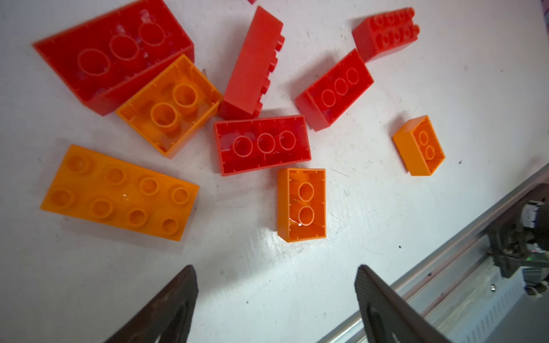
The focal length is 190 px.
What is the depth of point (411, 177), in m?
0.213
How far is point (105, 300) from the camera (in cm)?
11.1
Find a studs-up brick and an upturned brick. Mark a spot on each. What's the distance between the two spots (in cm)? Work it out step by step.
Studs-up brick: at (119, 193), depth ≈ 10.0 cm
Upturned brick: at (302, 204), depth ≈ 14.3 cm
Difference in the image plane ≈ 10.2 cm
Depth difference = 14.3 - 10.0 = 4.3 cm
Total distance = √(difference in the image plane² + depth difference²) = √(10.2² + 4.3²) = 11.1 cm
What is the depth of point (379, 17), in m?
0.175
